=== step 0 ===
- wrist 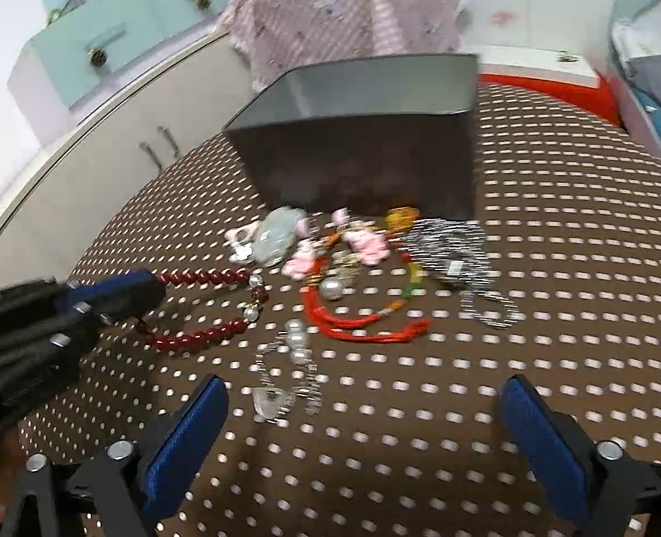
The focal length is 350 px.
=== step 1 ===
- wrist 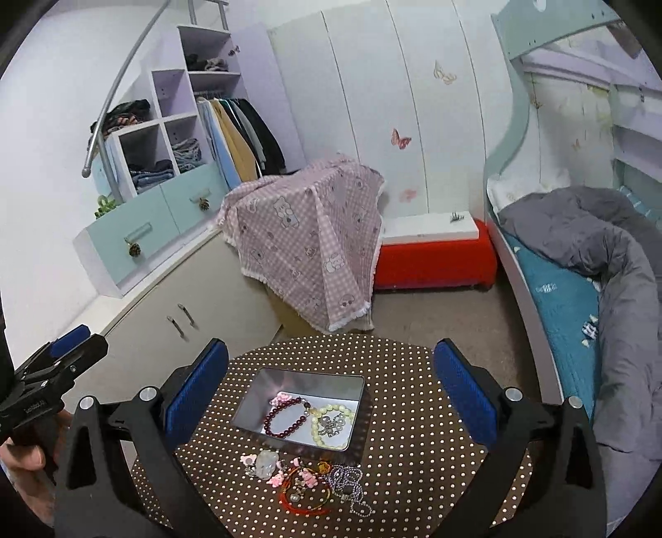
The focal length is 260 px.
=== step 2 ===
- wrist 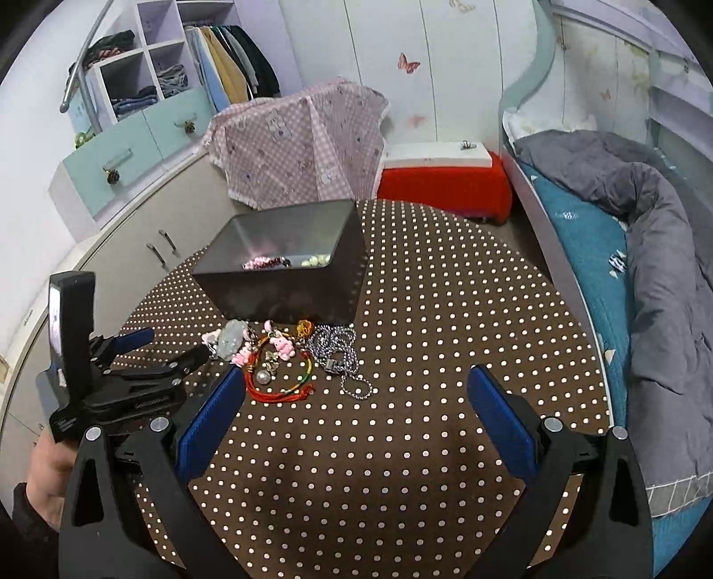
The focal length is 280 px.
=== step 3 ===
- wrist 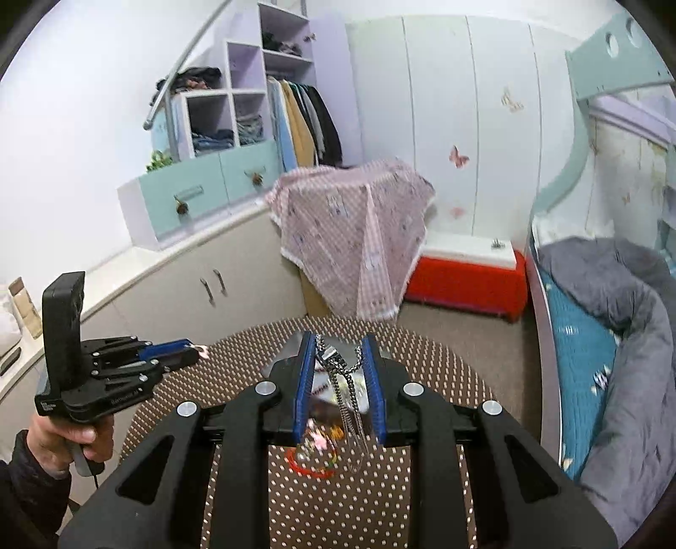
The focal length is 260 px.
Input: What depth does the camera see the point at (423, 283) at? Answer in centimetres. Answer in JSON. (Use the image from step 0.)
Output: {"result_cm": 16.6}
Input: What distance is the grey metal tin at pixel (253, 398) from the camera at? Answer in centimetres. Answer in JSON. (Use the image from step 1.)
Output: {"result_cm": 29.1}
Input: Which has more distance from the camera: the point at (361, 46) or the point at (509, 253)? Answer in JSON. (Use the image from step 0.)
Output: {"result": "point at (361, 46)"}
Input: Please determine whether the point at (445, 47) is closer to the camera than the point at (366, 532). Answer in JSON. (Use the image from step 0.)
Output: {"result": false}
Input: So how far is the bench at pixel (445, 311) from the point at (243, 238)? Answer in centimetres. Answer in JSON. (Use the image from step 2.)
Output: {"result_cm": 23.0}
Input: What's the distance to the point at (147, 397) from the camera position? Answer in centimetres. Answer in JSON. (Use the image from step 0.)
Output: {"result_cm": 16.9}
